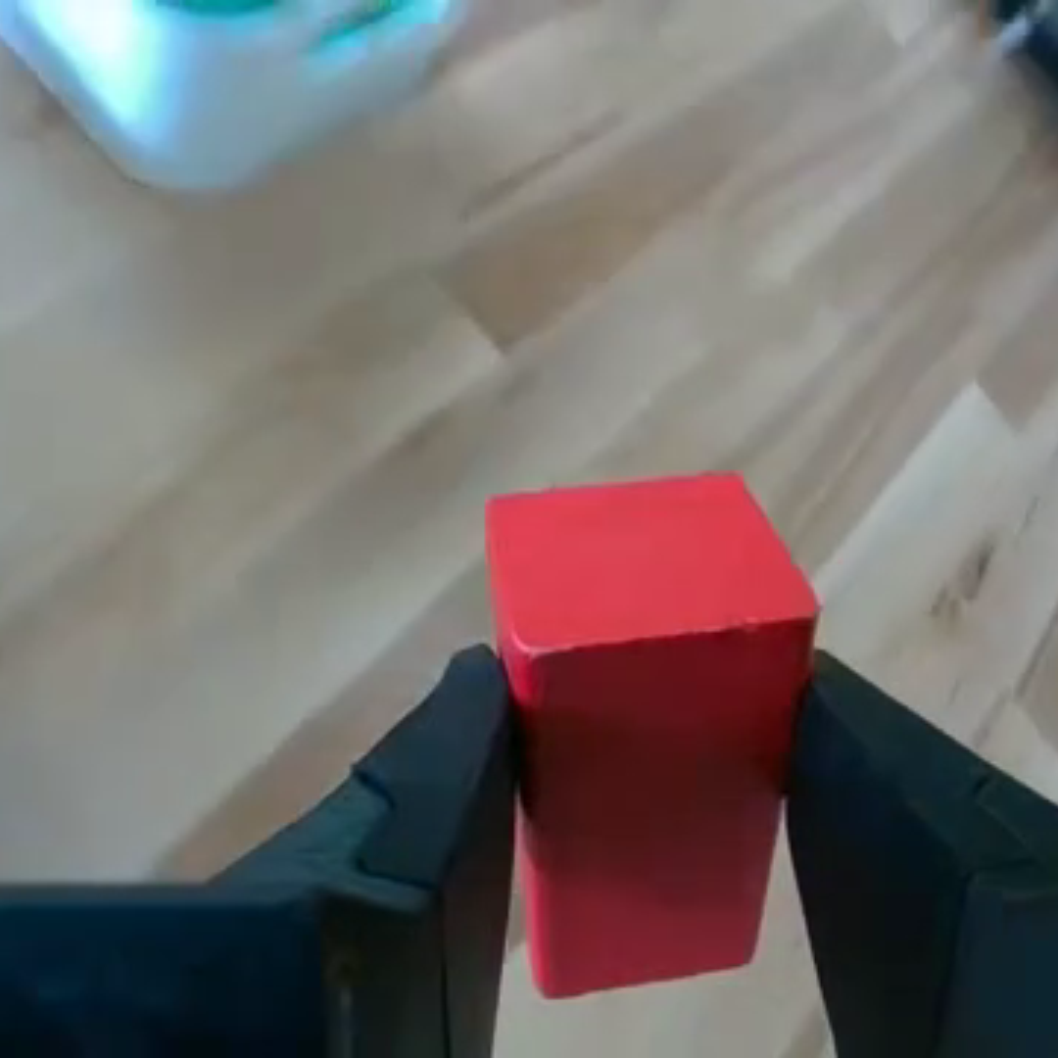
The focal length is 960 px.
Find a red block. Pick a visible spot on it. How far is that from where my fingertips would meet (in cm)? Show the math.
Where the fingertips would meet: pixel (650, 705), depth ≈ 11.0 cm
Red block: pixel (650, 589), depth ≈ 9.6 cm
Forward = object depth - fingertip depth = 9.6 - 11.0 = -1.4 cm
Right of the fingertips ≈ -0.1 cm
Down from the fingertips ≈ -1.4 cm
Total distance = √(forward² + right² + down²) = √((-1.4)² + (-0.1)² + (-1.4)²) = 2.0 cm
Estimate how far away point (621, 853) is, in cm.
10.5
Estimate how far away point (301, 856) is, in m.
0.062
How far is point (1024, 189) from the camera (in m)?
0.461
